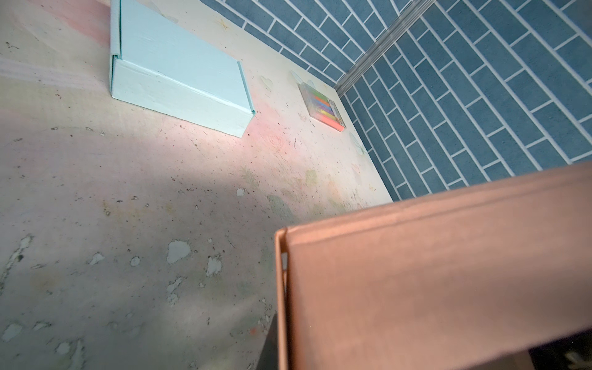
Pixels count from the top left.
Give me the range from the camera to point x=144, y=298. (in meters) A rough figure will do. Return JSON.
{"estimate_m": 0.16}
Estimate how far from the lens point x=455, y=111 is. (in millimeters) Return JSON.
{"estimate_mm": 580}
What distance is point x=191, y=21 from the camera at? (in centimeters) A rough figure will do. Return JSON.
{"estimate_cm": 36}
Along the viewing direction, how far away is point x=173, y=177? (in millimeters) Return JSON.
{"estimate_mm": 217}
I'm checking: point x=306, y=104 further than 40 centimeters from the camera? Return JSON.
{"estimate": true}
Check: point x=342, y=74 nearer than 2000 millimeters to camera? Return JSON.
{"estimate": true}
